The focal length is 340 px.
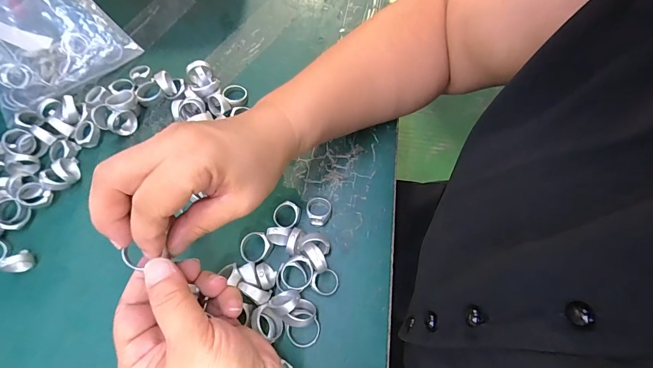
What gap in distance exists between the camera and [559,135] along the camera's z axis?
0.577ft

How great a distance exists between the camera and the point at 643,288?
0.453 feet

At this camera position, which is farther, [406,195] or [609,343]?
[406,195]

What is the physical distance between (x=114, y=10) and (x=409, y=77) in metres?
0.338

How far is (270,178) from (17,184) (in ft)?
0.823

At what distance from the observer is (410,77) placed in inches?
10.76

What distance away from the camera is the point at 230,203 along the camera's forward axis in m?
0.211

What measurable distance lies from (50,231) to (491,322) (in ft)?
1.145

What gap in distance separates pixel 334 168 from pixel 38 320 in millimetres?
274

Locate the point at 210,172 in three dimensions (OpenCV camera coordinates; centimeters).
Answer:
(-6.4, -0.6, 18.8)

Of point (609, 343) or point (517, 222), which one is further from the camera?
point (517, 222)

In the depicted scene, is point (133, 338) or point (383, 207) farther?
point (383, 207)

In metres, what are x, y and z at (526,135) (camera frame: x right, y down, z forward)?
(0.113, -0.027, 0.194)

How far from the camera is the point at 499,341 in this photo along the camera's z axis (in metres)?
0.167

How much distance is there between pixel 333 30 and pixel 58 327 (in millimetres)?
373

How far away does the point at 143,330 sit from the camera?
19.4 cm

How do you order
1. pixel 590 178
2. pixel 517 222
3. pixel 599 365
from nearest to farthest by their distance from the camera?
pixel 599 365, pixel 590 178, pixel 517 222

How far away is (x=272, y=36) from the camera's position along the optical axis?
370 millimetres

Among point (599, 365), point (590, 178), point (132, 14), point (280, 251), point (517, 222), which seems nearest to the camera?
point (599, 365)

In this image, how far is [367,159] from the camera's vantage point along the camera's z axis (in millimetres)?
318

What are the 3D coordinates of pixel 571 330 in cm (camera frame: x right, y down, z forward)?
(10.6, 6.3, 14.9)

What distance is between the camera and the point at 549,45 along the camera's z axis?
0.188 m

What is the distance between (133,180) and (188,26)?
0.866ft
